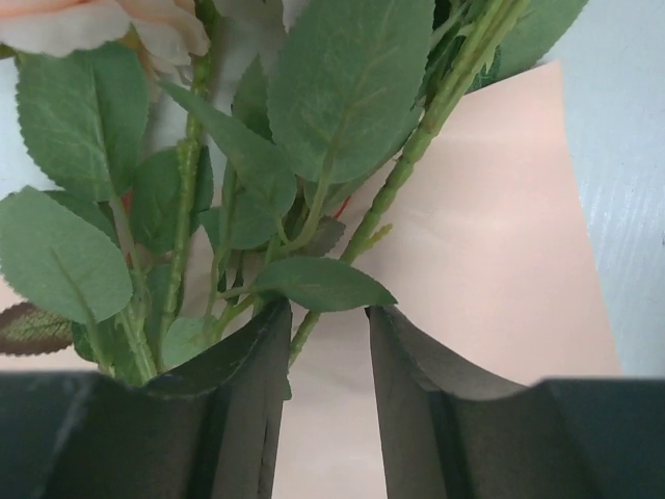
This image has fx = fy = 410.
Point column 105, row 193 nearer to the lens than point column 48, row 444? Format: JSON
=> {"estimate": false}
depth of point column 327, row 114
[cm] No need to be exact. Format: JSON
=> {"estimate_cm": 9}
What is the distance between point column 48, row 444 and point column 534, row 59, measured point to point (cm)? No need to be exact. Format: JSON
=> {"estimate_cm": 16}
In three-dimensional space, how far apart are point column 485, row 69 and point column 258, row 225 (cm)? No need to be exact. Format: JSON
=> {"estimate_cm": 9}
